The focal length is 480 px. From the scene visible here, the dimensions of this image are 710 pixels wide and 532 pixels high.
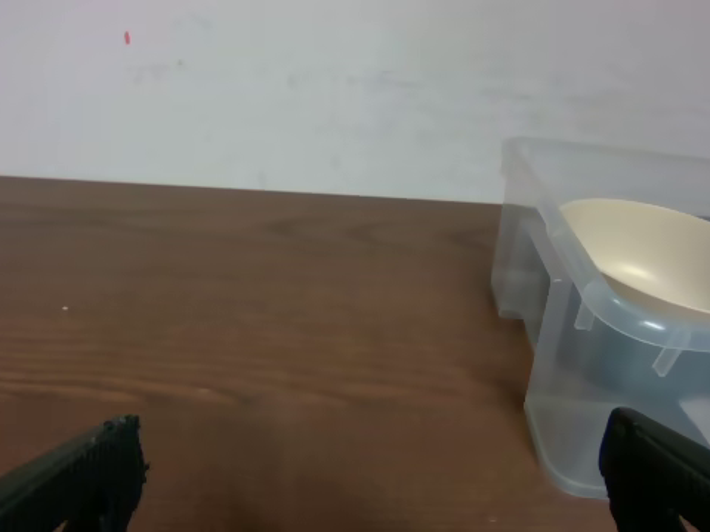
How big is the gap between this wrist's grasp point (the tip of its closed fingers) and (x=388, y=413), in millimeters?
233

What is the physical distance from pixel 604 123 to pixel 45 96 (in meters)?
0.65

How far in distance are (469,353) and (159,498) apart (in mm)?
236

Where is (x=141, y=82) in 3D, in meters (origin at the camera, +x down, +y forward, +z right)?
(-0.206, 0.539, -0.239)

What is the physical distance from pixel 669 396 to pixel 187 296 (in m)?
0.35

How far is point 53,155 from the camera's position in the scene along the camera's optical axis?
58.0 cm

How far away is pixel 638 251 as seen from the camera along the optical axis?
406 mm

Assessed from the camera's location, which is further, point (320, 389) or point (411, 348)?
point (411, 348)

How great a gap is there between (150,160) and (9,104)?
0.16m

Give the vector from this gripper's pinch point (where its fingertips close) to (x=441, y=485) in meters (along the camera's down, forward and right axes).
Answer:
(0.093, 0.180, 0.049)

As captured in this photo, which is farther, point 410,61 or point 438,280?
point 410,61

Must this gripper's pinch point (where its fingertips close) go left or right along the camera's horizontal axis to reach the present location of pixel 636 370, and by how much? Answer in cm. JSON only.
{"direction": "right", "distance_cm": 12.6}

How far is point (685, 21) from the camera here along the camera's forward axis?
0.52m

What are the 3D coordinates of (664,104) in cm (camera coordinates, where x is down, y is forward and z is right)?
(-19.4, 56.4, 37.2)

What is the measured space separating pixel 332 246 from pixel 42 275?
265mm

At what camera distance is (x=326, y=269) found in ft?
1.53

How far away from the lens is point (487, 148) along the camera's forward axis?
59.0cm

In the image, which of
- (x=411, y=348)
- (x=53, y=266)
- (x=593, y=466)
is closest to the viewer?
(x=593, y=466)

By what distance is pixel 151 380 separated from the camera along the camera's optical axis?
1.073 feet

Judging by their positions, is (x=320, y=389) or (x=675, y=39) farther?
(x=675, y=39)

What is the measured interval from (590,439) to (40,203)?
1.888ft

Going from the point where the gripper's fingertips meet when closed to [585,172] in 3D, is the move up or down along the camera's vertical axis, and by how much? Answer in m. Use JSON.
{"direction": "up", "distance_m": 0.117}

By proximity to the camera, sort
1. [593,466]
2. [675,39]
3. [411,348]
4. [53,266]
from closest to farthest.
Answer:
[593,466] → [411,348] → [53,266] → [675,39]

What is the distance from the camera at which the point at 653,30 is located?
52.1 centimetres

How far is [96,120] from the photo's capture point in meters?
0.56

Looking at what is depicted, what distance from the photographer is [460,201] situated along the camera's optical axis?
0.63 m

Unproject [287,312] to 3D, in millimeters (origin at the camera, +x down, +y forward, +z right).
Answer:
(39, 404, -56)
